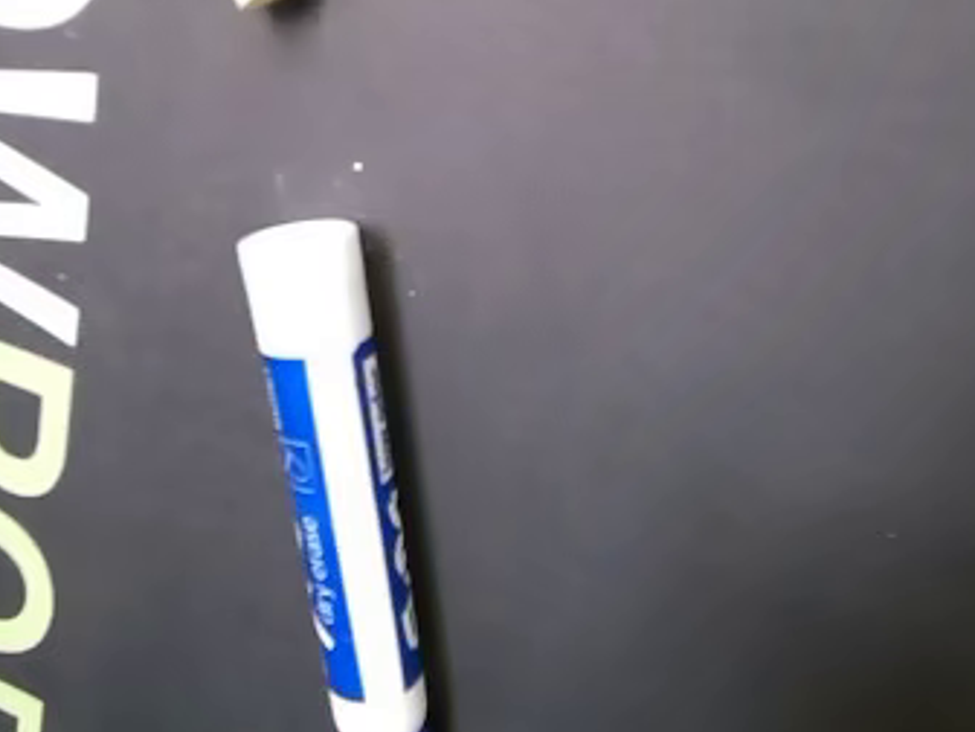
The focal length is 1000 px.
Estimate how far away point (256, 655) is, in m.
0.193
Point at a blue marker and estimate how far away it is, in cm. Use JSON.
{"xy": [332, 503], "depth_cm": 15.7}
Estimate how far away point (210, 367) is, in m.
0.175
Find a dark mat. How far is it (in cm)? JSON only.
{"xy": [790, 198], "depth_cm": 13.9}
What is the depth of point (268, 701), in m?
0.197
